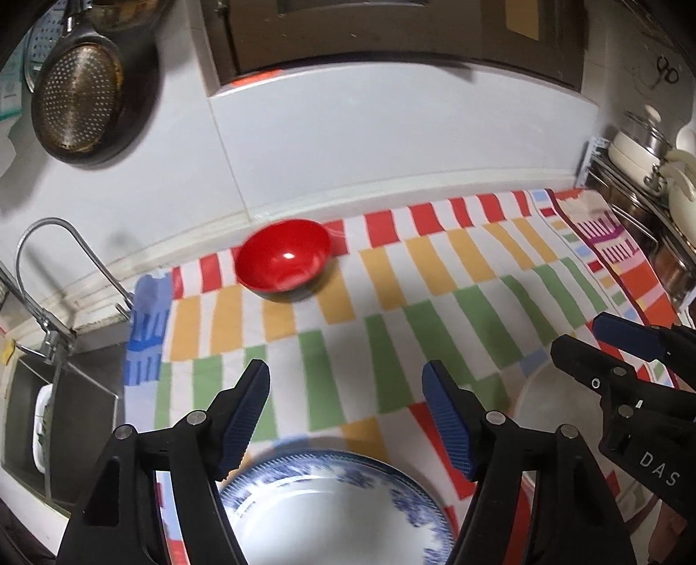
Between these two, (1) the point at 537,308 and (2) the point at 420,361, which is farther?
(1) the point at 537,308

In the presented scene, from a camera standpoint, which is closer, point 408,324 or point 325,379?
point 325,379

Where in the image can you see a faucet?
(50, 335)

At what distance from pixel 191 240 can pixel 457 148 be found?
0.427 m

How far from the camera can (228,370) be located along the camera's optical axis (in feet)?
0.870

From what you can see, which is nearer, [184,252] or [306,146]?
[306,146]

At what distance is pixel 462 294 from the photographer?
0.989 feet

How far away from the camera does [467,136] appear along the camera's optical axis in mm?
346

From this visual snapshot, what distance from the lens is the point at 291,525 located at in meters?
0.160

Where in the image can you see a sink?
(59,418)

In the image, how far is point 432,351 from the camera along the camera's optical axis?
0.856ft

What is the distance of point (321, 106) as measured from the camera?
283mm

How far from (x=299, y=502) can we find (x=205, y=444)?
0.564 ft

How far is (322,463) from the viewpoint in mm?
182

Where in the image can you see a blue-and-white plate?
(336, 512)

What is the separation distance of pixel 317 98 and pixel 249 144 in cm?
10.1

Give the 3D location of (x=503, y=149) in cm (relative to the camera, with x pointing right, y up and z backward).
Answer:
(26.4, 22.9, -37.2)

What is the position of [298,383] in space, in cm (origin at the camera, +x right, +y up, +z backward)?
(-4.9, -9.8, -25.1)

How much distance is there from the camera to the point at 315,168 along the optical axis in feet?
1.135

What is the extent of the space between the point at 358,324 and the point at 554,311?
0.246 m
